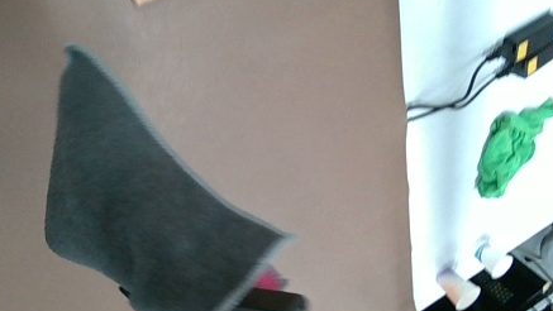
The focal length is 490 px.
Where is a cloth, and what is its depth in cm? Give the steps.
Location: (513, 132)
Opposite edges: (480, 193), (530, 108)
Size in the image = sqrt((530 - 480)^2 + (193 - 108)^2) = 99 px
True size: about 21.9 cm
Distance = focal length * true size / size in the image = 490 * 21.9 / 99 = 108.4 cm
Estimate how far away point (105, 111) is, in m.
0.285
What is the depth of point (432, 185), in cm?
104.6
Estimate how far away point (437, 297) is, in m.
1.392
